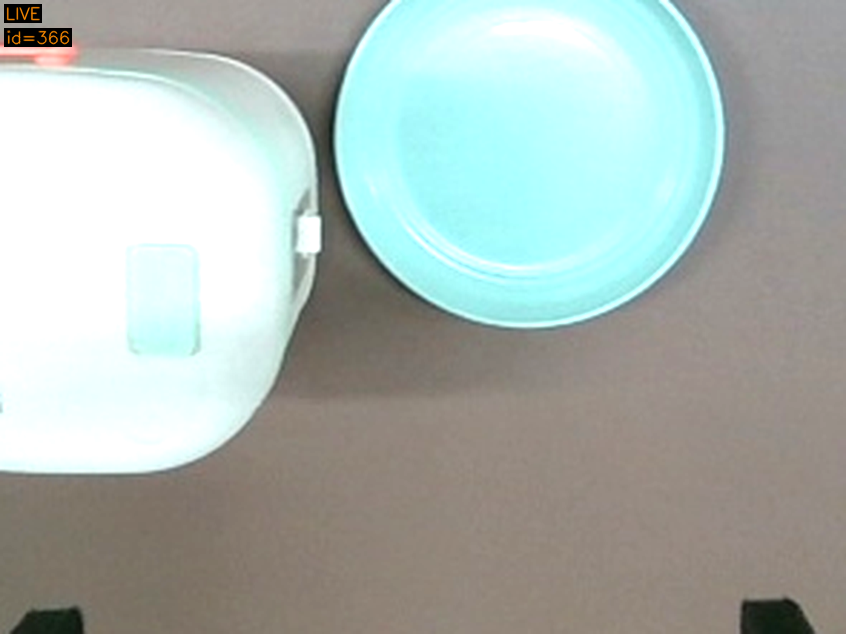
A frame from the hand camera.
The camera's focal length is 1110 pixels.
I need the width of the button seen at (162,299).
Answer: 2.7 cm
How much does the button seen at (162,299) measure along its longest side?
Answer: 4.4 cm
